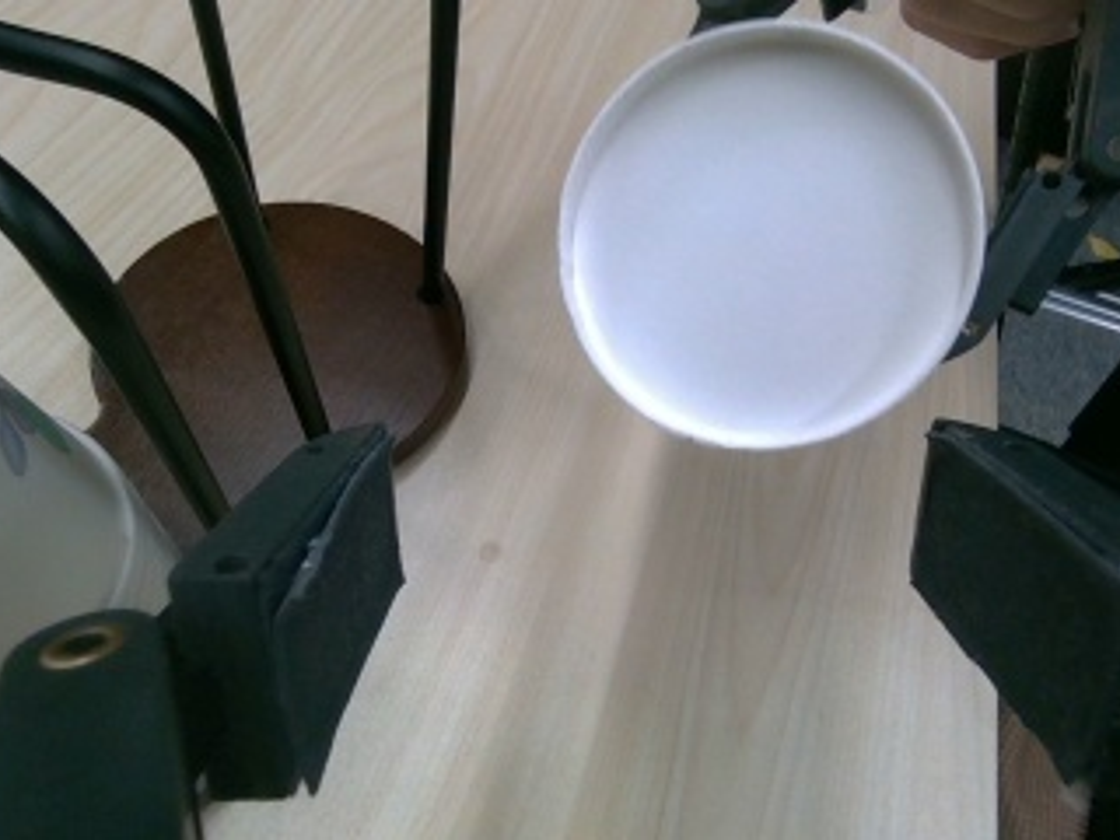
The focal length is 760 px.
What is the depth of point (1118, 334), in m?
1.308
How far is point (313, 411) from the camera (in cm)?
18.6
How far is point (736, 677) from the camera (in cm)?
20.7
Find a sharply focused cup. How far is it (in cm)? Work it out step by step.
Pixel: (771, 225)
Opposite edges: (561, 234), (981, 234)
Span in the image = 981 - 561 = 420 px
True span ≈ 5.3 cm
Depth = focal length * true span / span in the image = 760 * 5.3 / 420 = 9.6 cm
